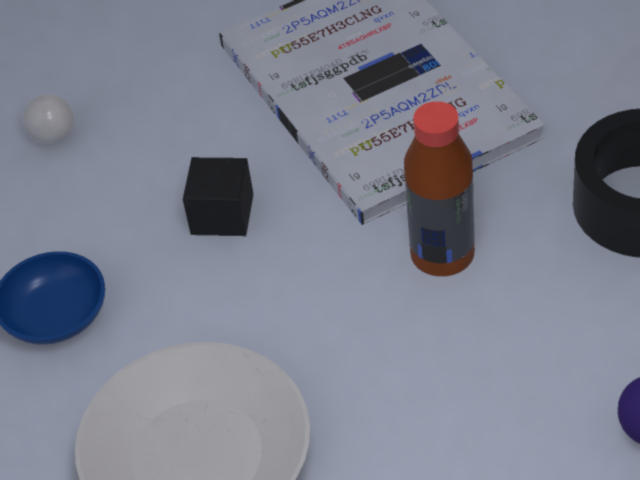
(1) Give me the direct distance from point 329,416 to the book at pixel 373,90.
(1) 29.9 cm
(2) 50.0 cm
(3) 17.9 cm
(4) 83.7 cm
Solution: (1) 29.9 cm
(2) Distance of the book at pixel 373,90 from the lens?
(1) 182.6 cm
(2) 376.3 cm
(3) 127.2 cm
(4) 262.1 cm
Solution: (3) 127.2 cm
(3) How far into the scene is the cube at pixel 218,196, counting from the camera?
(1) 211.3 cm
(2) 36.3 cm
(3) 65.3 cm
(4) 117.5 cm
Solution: (4) 117.5 cm
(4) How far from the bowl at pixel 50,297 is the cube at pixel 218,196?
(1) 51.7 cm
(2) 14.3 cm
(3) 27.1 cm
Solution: (2) 14.3 cm
